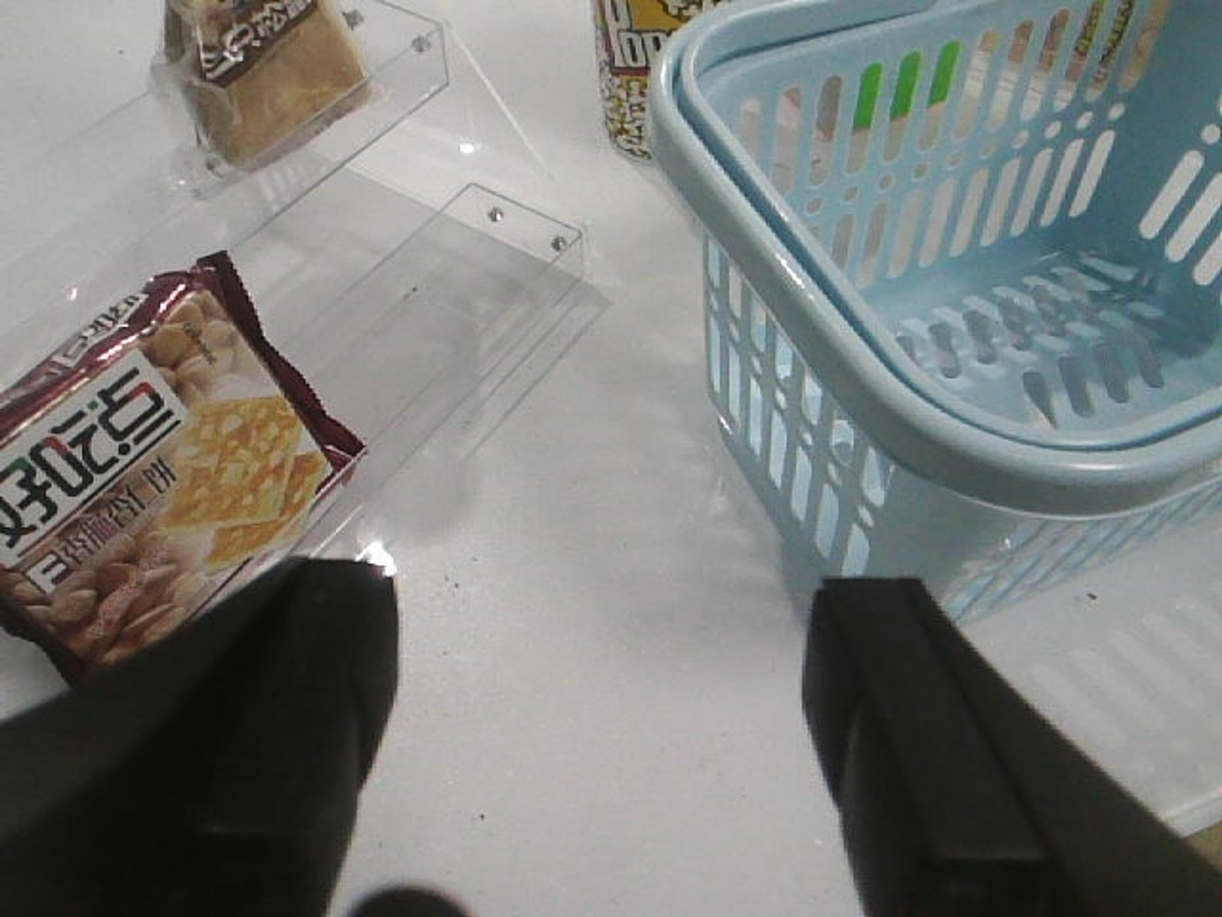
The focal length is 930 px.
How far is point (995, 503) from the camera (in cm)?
23.5
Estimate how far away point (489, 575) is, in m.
0.419
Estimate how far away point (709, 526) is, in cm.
43.3
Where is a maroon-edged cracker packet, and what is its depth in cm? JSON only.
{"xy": [172, 453], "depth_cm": 35.8}
